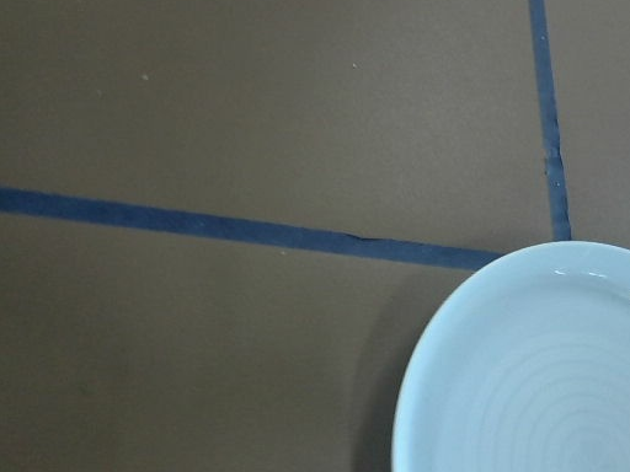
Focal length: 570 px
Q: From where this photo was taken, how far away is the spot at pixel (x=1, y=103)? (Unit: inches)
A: It's roughly 9.2 in from the lens.
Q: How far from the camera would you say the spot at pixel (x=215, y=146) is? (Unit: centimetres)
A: 24.8 cm, roughly.
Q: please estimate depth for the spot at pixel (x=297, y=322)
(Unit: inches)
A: It's roughly 9.1 in from the lens.
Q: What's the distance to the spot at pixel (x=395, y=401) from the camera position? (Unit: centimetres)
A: About 22.7 cm.
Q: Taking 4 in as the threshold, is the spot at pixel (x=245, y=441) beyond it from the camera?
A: Yes.
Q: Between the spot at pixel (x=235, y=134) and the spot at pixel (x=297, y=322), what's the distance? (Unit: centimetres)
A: Best guess: 8.7 cm.
